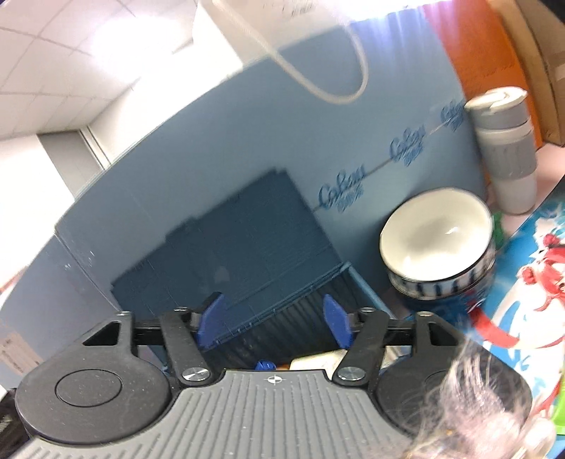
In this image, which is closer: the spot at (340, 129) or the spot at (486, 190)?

the spot at (340, 129)

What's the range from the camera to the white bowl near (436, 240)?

approximately 203 millimeters

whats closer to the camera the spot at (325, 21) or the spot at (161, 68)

the spot at (325, 21)

